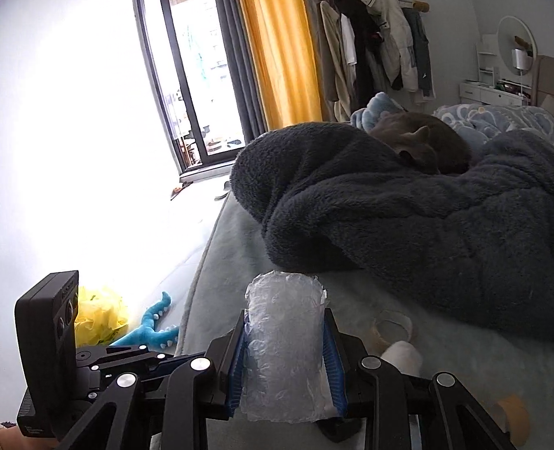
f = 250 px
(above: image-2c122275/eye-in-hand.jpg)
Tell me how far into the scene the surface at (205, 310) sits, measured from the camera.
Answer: 30.9 cm
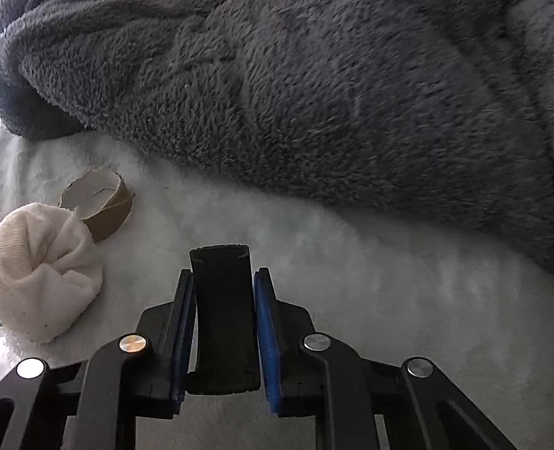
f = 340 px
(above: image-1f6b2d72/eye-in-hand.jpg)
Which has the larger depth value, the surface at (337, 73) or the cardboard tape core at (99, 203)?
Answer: the cardboard tape core at (99, 203)
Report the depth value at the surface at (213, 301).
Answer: 11.0 cm
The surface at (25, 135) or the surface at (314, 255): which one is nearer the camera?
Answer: the surface at (314, 255)
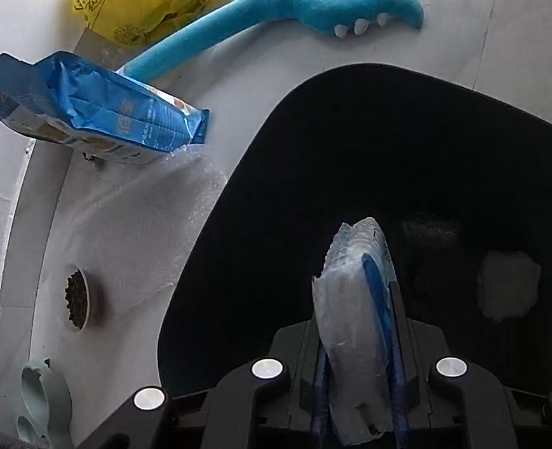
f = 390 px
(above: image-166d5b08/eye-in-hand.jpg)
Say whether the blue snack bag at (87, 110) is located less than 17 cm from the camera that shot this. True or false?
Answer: false
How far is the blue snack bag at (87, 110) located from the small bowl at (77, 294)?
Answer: 39.4 cm
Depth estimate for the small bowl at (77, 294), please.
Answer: 64.6 cm
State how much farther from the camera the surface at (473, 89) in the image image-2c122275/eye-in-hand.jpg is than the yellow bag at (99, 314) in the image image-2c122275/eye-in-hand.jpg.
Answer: 62.7 cm
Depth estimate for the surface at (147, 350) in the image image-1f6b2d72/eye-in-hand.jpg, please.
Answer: 7.5 cm
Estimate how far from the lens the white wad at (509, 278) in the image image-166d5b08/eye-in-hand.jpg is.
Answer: 33.1 cm
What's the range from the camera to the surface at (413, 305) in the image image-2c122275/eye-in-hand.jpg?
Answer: 25.9 cm
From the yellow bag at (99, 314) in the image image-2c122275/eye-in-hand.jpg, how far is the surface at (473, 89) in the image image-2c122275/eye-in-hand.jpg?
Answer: 287.6 cm
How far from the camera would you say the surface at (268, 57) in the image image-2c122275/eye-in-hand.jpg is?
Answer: 152.5 cm
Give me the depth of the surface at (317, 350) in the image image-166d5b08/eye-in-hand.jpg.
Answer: 9.1 cm
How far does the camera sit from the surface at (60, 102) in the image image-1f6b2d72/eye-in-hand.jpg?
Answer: 19.4 cm
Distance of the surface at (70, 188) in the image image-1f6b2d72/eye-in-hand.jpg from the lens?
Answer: 19.4 cm
